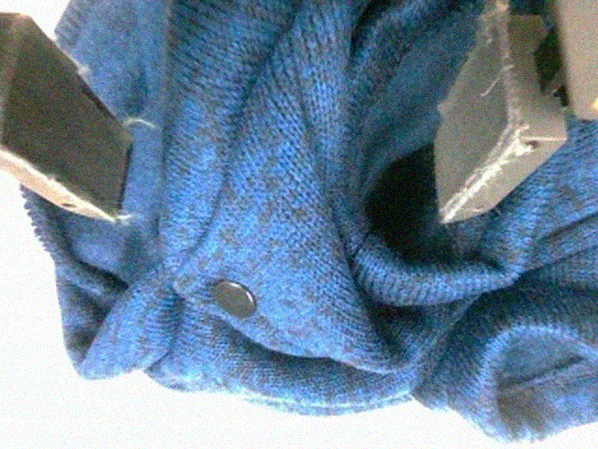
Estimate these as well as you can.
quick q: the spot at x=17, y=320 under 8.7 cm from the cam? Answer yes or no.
No
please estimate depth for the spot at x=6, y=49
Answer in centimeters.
6.8
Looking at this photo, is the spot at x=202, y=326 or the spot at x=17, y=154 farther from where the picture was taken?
spot at x=202, y=326
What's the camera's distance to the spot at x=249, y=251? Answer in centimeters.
8.5
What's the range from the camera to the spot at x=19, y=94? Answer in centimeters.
6.9
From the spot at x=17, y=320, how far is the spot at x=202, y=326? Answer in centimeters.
14.6
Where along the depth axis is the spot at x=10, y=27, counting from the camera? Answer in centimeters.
6.9
